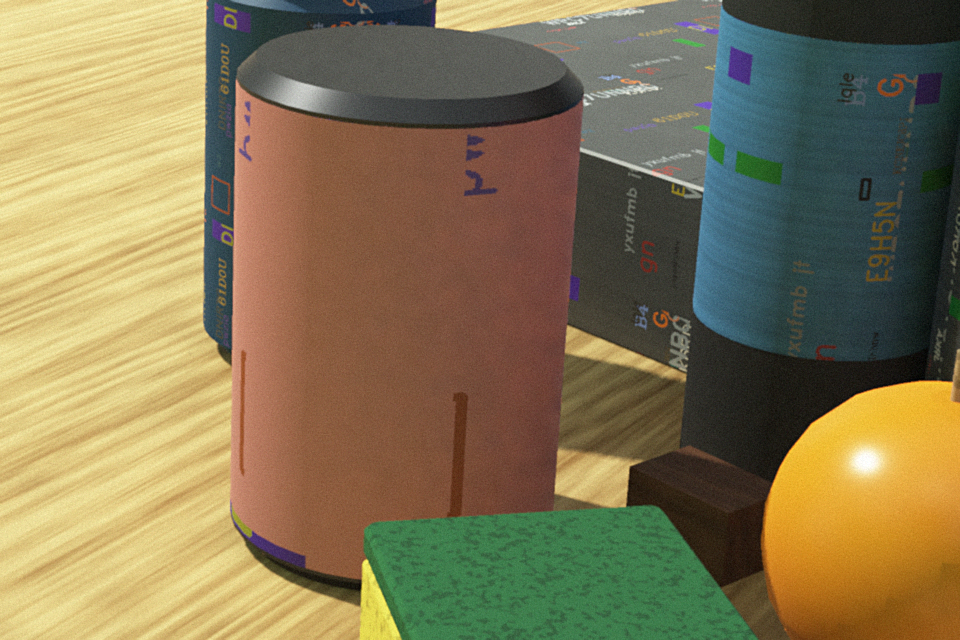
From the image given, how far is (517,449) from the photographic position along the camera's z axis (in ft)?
1.476

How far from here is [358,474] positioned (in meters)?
0.440

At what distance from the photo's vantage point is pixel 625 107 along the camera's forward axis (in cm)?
64.3

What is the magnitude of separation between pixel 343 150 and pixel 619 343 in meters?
0.200

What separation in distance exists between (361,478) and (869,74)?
14.4 centimetres

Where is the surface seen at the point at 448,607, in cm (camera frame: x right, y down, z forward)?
(-0.5, 5.0, 36.5)

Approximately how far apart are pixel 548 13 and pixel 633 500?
57.6cm

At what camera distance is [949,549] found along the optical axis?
38.4 centimetres

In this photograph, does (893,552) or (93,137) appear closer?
(893,552)

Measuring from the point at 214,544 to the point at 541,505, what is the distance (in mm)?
74

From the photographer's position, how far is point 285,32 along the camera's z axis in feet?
1.735

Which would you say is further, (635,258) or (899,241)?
(635,258)

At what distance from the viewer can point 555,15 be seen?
3.345 feet

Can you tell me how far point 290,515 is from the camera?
1.476 feet

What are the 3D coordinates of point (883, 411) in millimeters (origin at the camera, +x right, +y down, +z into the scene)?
(78, 18, 404)

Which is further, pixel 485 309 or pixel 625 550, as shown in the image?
pixel 485 309

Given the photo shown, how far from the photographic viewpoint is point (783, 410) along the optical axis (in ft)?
1.622

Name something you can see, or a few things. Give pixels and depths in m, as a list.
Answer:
- block (707, 508): 0.463 m
